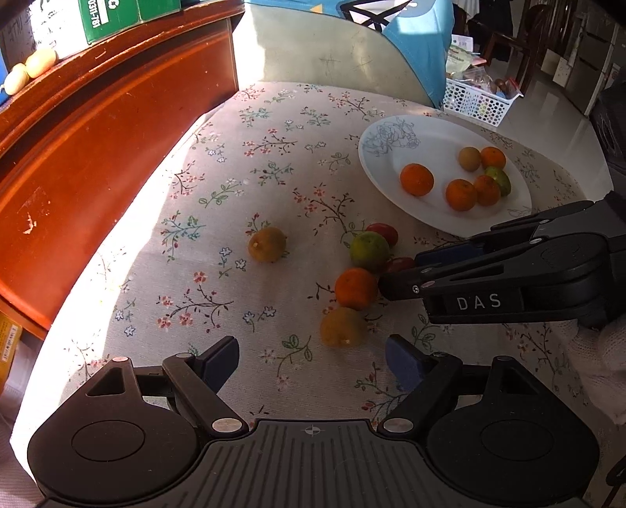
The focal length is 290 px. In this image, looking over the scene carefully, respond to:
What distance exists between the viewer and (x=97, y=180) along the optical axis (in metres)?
0.213

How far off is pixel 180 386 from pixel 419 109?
422 mm

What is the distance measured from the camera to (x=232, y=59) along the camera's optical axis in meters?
0.352

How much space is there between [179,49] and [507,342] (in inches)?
17.36

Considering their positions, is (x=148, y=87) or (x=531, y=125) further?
(x=531, y=125)

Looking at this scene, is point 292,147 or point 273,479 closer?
point 273,479

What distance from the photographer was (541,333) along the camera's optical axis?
7.30 inches

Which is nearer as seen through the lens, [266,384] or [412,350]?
[412,350]

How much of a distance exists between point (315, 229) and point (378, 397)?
0.141 metres

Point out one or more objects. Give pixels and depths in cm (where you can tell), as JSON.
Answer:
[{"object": "white mesh basket", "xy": [477, 102]}, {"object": "flowered tablecloth", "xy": [250, 164], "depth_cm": 28.9}, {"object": "green box", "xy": [129, 15]}, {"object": "dull yellow-brown fruit", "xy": [343, 327], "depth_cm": 17.4}]

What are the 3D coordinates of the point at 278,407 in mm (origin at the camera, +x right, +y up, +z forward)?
(-22, -84, 164)

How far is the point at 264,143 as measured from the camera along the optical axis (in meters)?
0.306

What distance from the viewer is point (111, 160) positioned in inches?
8.78

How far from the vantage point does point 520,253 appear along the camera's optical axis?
0.362ft

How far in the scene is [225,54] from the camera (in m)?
0.328

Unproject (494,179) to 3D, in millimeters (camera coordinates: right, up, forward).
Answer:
(181, 90, 242)

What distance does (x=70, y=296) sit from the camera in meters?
0.201

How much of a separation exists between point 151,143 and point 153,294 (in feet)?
0.605
